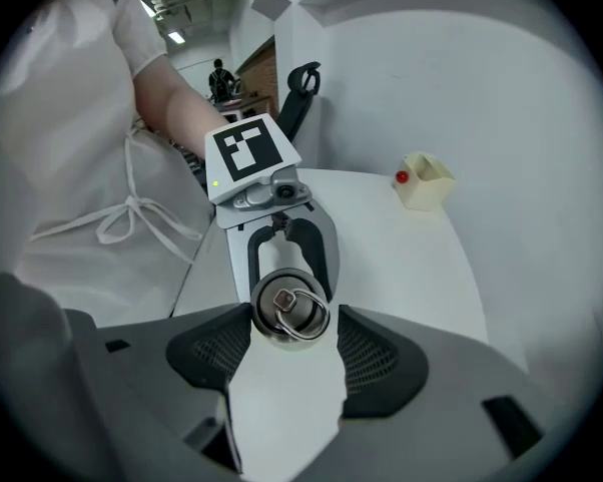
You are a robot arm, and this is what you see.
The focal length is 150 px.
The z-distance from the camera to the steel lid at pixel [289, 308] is 95 millimeters.
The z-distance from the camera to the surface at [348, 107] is 646 millimeters.
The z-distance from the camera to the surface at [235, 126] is 114 millimeters.
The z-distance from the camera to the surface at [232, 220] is 142 millimeters.
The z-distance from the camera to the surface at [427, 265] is 259 millimeters.
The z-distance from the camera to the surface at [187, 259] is 257 millimeters.
